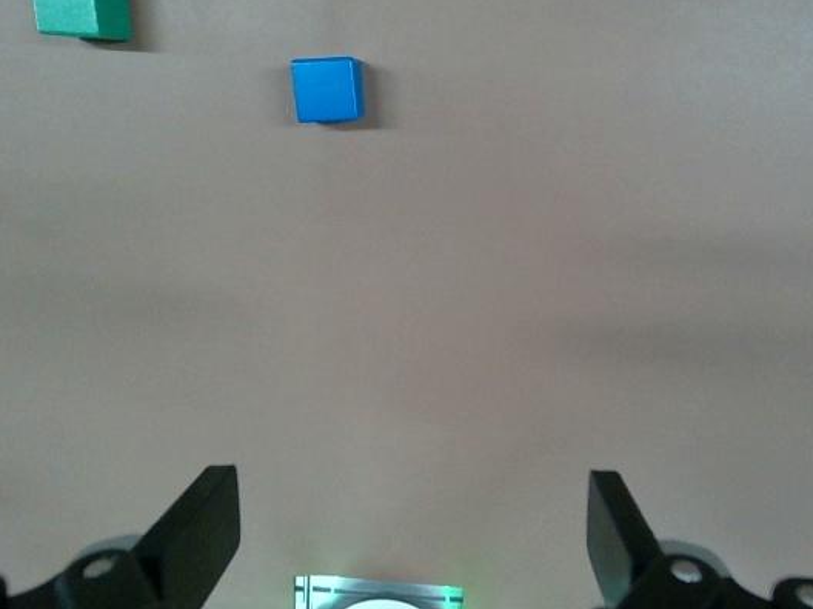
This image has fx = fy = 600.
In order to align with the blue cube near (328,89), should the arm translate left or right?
left
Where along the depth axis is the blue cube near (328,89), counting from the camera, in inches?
about 19.0 inches
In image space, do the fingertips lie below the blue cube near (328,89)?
yes
